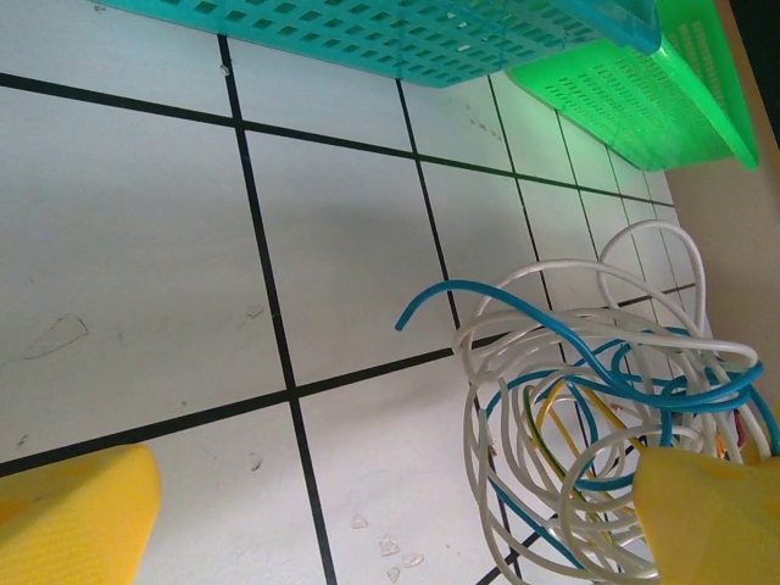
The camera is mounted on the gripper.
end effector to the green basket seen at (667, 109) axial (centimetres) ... 32
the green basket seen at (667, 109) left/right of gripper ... right
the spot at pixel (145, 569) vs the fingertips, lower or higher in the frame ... lower
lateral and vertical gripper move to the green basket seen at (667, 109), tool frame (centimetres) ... right by 21; up by 4
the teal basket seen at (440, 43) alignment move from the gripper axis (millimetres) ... right by 20; up by 78
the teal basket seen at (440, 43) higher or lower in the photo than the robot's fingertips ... higher
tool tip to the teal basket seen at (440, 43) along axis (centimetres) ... 16
